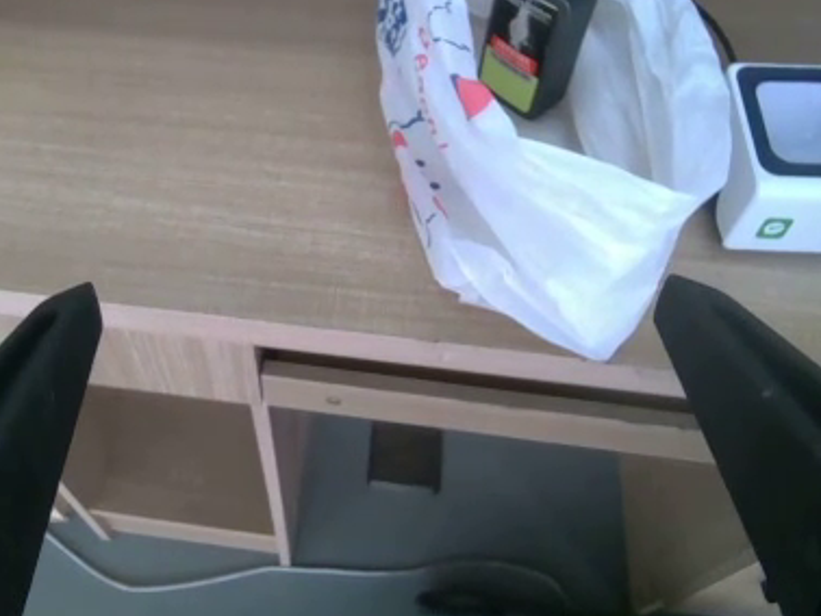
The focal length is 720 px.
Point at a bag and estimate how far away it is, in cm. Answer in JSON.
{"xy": [528, 148], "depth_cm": 34.3}
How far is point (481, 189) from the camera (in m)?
0.38
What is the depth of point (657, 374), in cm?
42.5
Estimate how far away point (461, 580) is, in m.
1.05
